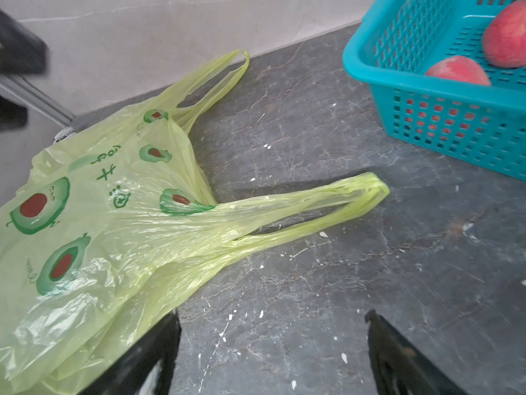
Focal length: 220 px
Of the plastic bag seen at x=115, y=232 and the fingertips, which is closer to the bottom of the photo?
the fingertips
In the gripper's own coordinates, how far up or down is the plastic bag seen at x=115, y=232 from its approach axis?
2.9 centimetres down
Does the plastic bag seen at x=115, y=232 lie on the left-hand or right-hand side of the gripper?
left
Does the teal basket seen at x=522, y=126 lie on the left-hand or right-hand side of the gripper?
right
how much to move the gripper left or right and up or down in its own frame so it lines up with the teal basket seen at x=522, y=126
15.8 centimetres to the right, 6.2 centimetres up
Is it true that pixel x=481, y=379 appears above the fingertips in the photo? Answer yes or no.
no
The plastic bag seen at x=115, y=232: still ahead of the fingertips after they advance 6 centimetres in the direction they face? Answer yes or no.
yes
